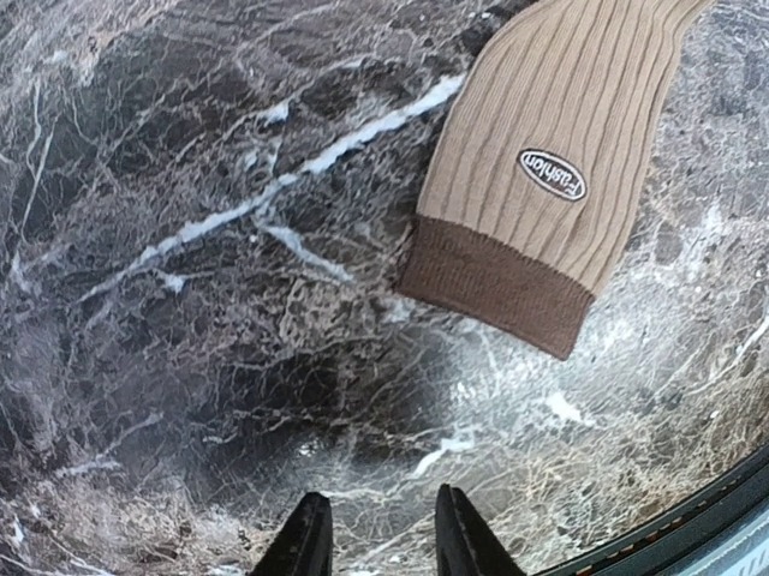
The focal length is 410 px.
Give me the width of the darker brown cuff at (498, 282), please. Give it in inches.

Side to side, the width of the darker brown cuff at (498, 282) is about 1.1 in.

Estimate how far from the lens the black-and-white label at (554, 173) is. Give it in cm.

The black-and-white label at (554, 173) is at a depth of 13.6 cm.

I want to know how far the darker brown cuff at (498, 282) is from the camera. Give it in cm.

From the viewpoint of this photo, the darker brown cuff at (498, 282) is 13.9 cm away.

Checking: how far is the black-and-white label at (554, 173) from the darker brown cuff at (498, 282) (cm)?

The darker brown cuff at (498, 282) lies at a distance from the black-and-white label at (554, 173) of about 4.6 cm.

